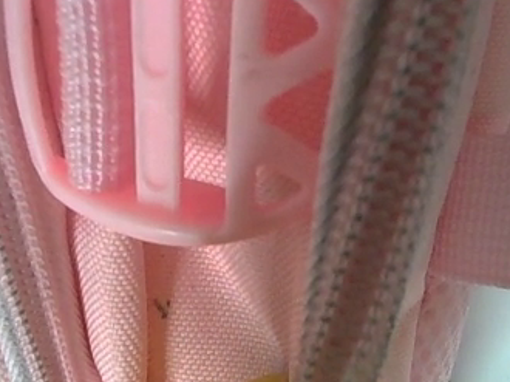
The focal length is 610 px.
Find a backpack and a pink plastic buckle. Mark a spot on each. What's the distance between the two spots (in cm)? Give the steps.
Backpack: pixel (158, 96), depth ≈ 7.6 cm
Pink plastic buckle: pixel (164, 206), depth ≈ 8.1 cm
Offset across the image ≈ 1.4 cm
Depth offset = 8.1 - 7.6 = 0.5 cm
Straight-line distance = √(offset across the image² + depth offset²) = √(1.4² + 0.5²) = 1.5 cm
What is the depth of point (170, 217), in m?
0.080
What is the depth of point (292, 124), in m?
0.077
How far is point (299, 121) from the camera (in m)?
0.077
